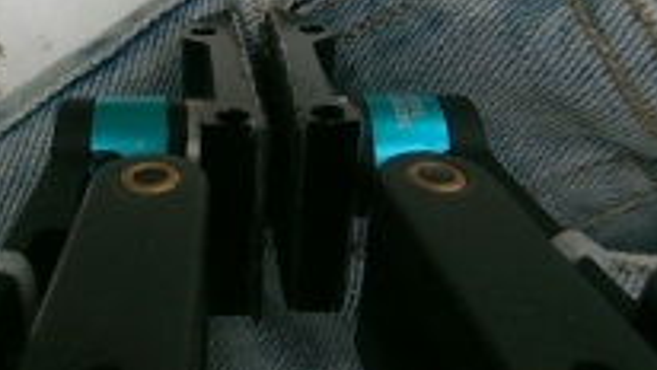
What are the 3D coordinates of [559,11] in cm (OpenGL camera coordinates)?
(3.5, 2.7, -11.2)

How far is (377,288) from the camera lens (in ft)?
0.268

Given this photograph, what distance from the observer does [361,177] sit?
0.300ft

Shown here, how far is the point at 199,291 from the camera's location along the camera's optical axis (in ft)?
0.197

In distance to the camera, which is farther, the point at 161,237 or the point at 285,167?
the point at 285,167

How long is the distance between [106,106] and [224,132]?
0.017m

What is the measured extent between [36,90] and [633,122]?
0.093 meters

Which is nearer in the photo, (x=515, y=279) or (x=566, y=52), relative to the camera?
(x=515, y=279)

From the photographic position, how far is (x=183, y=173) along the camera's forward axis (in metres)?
0.074

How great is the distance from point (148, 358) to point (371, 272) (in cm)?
3.6

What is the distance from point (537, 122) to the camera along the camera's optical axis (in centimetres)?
11.4

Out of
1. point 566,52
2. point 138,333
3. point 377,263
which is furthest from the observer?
point 566,52

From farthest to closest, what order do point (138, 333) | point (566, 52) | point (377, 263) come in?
point (566, 52) → point (377, 263) → point (138, 333)

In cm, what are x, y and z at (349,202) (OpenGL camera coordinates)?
(0.2, -0.2, -9.0)

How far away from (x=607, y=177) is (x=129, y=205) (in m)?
0.078

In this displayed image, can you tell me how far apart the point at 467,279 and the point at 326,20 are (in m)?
0.063

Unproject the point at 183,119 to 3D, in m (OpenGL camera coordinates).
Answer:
(-0.018, 0.008, -0.086)

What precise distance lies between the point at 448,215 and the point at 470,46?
0.048 m

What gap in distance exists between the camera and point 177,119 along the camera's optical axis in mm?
86

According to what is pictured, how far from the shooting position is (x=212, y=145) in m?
0.083

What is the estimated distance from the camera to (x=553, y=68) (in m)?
0.112

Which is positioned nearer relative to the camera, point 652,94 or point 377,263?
point 377,263

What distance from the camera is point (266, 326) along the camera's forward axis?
101 millimetres
